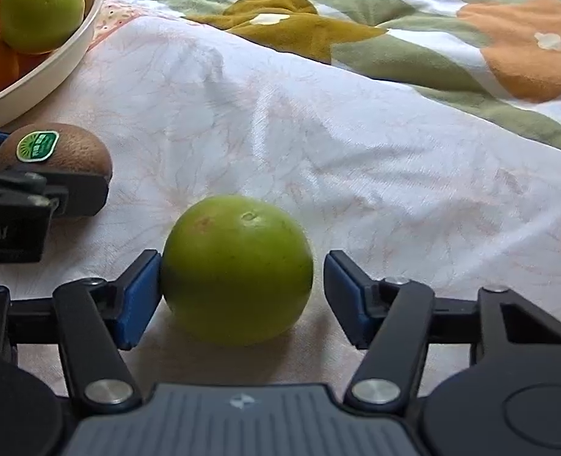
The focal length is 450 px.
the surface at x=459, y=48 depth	20.2 in
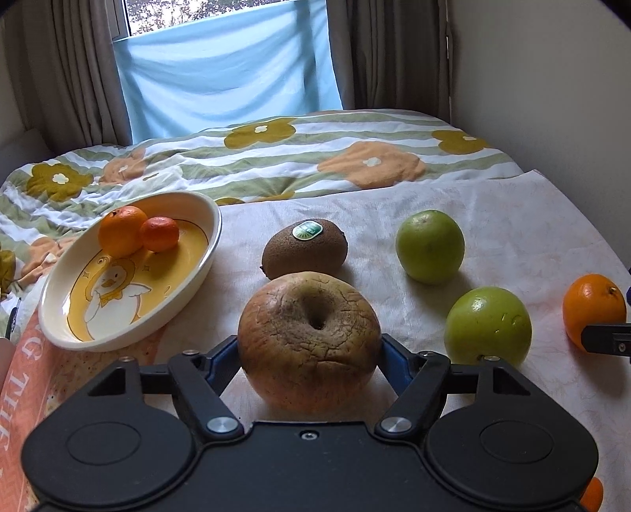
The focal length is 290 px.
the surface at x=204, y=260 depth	7.7 in
